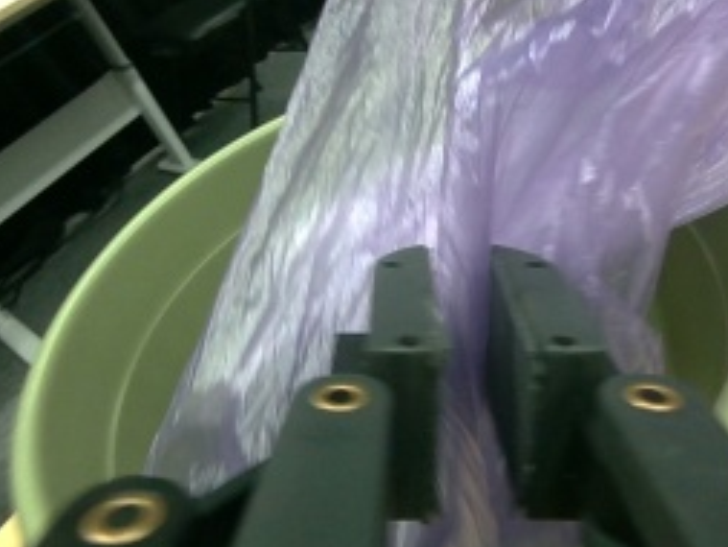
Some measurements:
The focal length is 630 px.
The image puts pixel (528,182) at a depth of 12 cm.
Measured from the camera, pixel (67,392) is 20 cm away.
The distance between the lens and pixel (58,335) is 21 cm.
As the crow flies, pixel (67,12) to pixel (35,277) is 79 cm.
From pixel (67,392) to pixel (18,136) it is 197 cm.
The distance from pixel (58,335) to pixel (202,237) is 7 cm.
When pixel (202,237) and pixel (67,12) are compared by camera distance, the farther is pixel (67,12).
